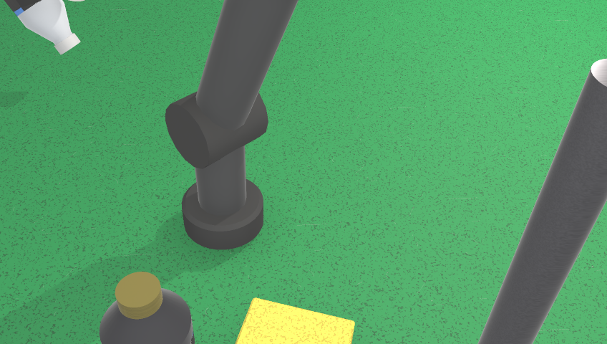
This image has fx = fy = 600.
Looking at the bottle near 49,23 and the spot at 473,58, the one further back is the spot at 473,58.
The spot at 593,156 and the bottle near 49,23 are 0.672 m apart.
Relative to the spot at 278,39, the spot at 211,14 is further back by 0.545 m.
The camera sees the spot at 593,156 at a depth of 0.245 m.
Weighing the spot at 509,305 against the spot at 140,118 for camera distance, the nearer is the spot at 509,305.
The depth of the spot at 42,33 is 0.743 m.
